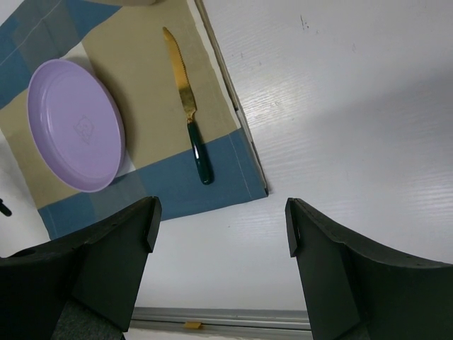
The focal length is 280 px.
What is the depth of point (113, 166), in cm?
42.8
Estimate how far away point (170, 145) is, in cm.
37.4
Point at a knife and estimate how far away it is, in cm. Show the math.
Position in the image: (187, 99)
Edges: (170, 33), (208, 183)
Size in the image = √((208 − 170)² + (183 − 33)²) = 155 px
Physical size ≈ 18.8 cm
Distance = focal length × physical size ÷ size in the image = 280 × 18.8 ÷ 155 = 34.0 cm
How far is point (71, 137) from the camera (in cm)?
44.8
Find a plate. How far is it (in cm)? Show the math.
Position in the image: (74, 118)
Edges: (44, 62), (106, 185)
Size in the image = √((106 − 44)² + (185 − 62)²) = 138 px
Physical size ≈ 19.6 cm
Distance = focal length × physical size ÷ size in the image = 280 × 19.6 ÷ 138 = 39.8 cm
